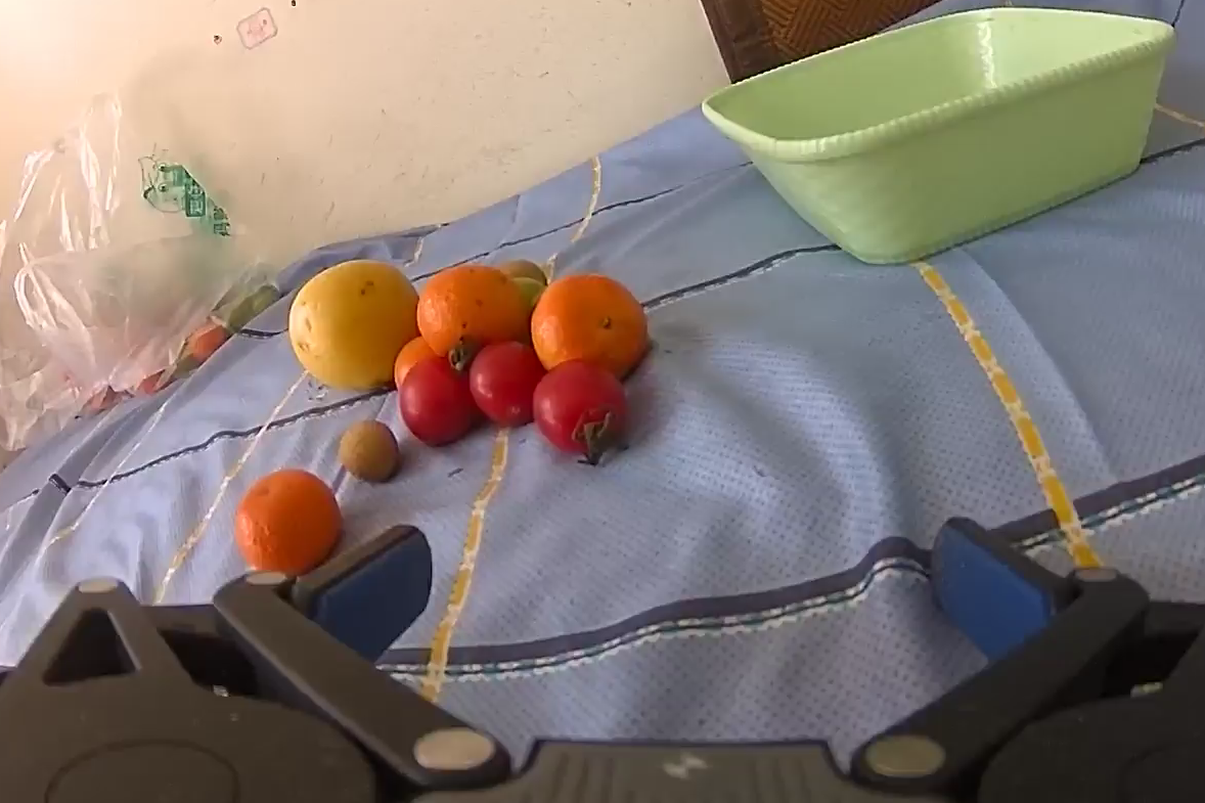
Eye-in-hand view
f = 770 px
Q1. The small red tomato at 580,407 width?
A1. I'd put it at 0.029 m.

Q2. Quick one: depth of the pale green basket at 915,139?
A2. Estimated at 0.206 m.

